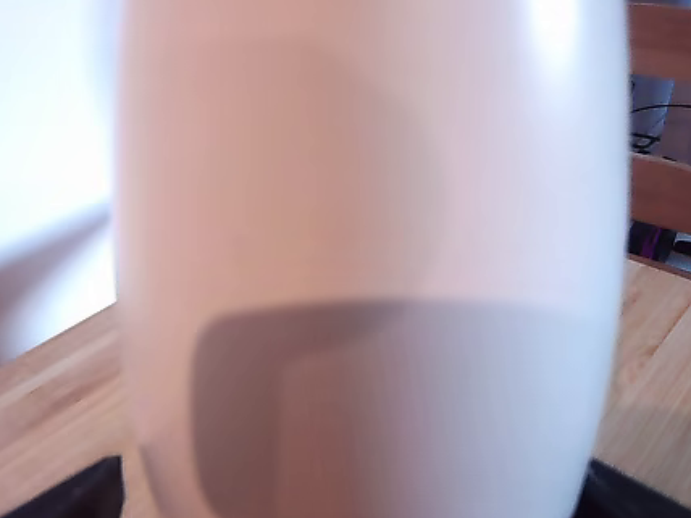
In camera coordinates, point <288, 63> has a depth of 66 mm.
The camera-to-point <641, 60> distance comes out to 691 mm.
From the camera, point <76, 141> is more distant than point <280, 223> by 391 mm.
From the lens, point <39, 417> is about 284 mm away.
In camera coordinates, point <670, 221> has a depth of 722 mm.
